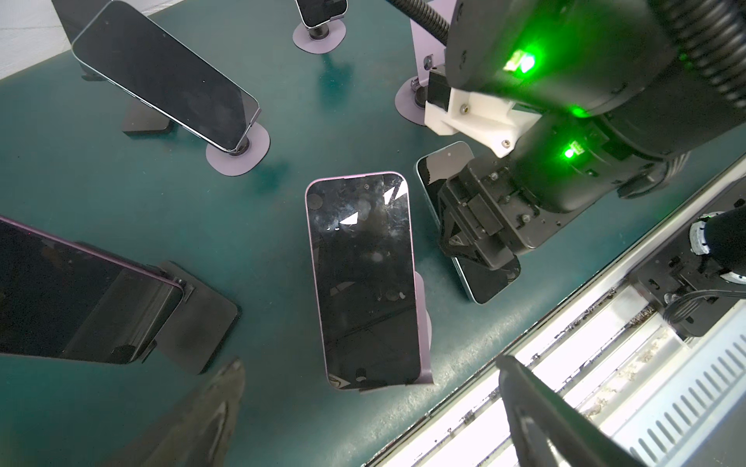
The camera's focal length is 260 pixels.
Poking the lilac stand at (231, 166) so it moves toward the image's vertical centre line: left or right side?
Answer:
left
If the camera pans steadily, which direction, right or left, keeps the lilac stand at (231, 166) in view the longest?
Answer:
left
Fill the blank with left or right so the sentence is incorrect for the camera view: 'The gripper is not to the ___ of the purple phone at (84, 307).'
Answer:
right
